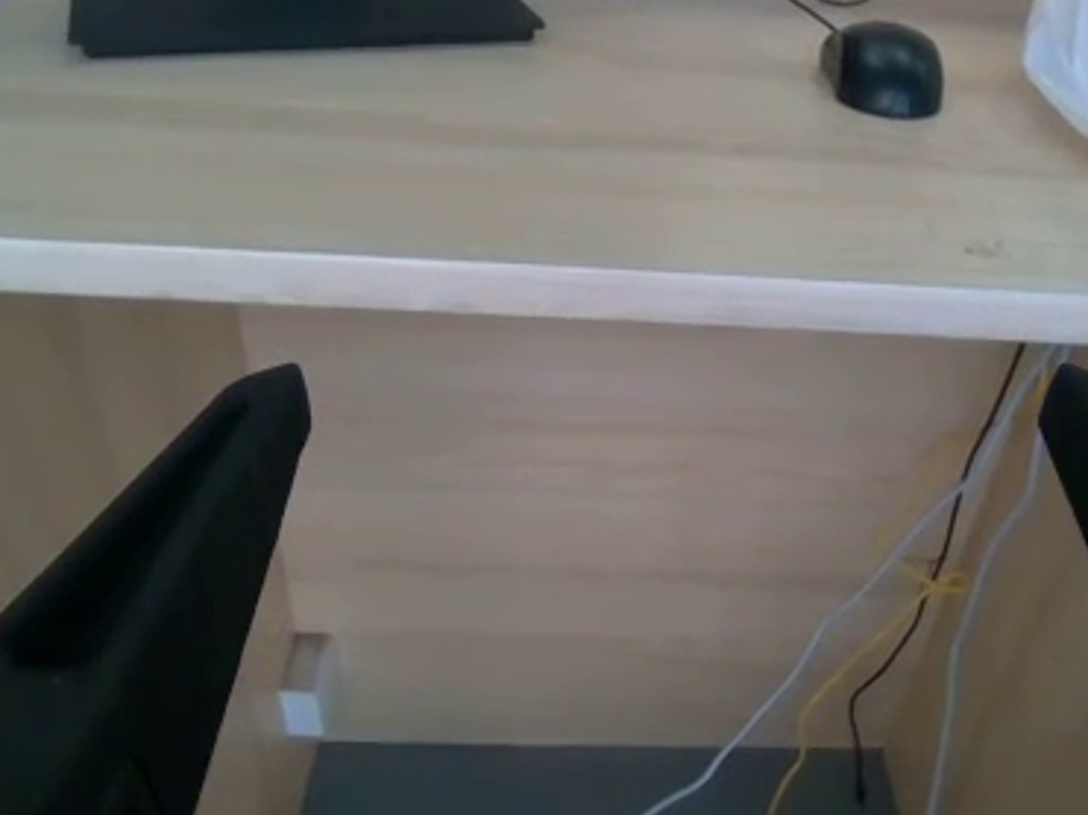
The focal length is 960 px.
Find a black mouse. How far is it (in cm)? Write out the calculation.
Pixel: (884, 68)
Endpoints: (825, 70), (942, 70)
Size in pixels = 942 - 825 = 117 px
Real size ≈ 5.5 cm
Depth = focal length · real size / size in pixels = 960 · 5.5 / 117 = 45.1 cm
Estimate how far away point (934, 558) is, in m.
1.034
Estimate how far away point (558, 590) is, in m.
1.083
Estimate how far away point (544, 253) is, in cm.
30.7
